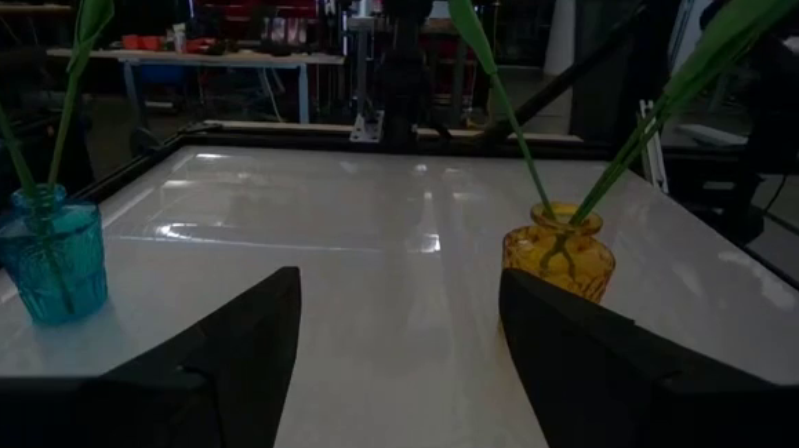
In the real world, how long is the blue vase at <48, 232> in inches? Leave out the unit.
3.9

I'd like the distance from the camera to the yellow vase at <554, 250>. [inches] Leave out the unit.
11.3

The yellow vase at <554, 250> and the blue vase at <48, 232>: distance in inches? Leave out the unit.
13.6

